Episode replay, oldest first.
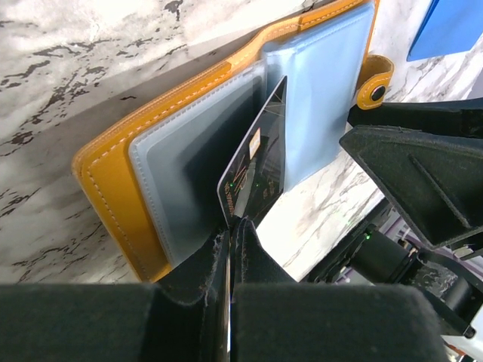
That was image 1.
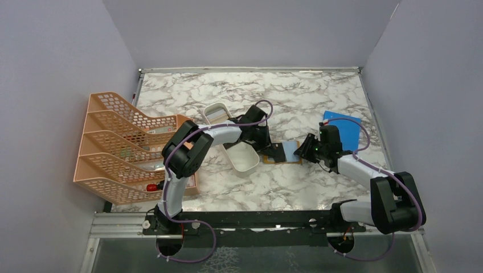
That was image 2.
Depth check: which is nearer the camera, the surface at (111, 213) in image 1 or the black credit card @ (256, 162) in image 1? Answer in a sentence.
The surface at (111, 213) in image 1 is nearer.
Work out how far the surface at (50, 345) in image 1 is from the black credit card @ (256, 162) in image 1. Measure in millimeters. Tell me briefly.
Looks like 107 millimetres.
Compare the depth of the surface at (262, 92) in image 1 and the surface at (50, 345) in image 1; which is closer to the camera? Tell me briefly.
Going with the surface at (50, 345) in image 1.
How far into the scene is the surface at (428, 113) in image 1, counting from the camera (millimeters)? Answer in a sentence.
It's 187 millimetres away.
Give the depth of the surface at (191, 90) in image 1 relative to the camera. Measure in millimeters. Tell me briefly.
103 millimetres or so.
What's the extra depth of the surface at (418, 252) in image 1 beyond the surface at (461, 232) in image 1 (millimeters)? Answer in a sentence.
The surface at (418, 252) in image 1 sits 231 millimetres further back.
